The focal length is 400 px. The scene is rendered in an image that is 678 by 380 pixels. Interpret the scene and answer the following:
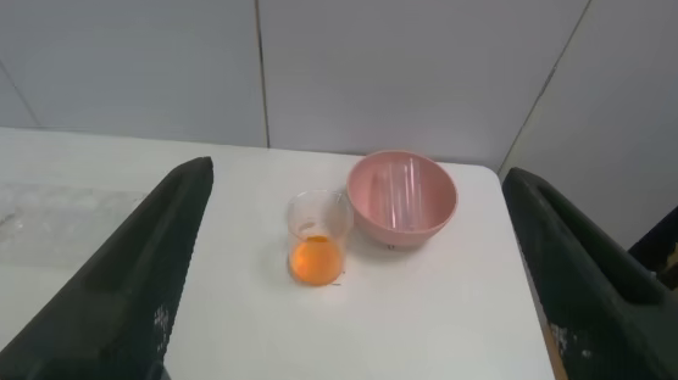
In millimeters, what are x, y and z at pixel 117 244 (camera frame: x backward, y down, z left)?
(-83, 12, 48)

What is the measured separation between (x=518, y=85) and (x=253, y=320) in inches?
18.76

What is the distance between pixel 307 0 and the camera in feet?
1.584

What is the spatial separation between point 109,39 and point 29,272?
0.328 meters

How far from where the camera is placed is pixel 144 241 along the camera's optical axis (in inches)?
3.42

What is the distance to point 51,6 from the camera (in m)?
0.498

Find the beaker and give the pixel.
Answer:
(317, 234)

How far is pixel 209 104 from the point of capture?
1.995 ft

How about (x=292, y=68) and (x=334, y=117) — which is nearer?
(x=292, y=68)

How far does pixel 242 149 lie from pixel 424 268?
354mm

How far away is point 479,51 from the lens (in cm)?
52.6

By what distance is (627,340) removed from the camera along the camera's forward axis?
0.073 m

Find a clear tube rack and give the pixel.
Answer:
[42,218]

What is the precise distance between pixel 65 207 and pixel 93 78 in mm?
197

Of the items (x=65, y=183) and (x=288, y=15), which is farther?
(x=65, y=183)

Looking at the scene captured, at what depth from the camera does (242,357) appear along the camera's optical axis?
44.4 centimetres

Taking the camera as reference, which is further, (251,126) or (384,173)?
(251,126)

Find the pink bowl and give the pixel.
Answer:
(426, 228)

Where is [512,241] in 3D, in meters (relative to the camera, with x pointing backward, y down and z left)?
(-0.575, 0.074, -0.248)

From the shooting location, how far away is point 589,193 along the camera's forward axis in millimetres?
733
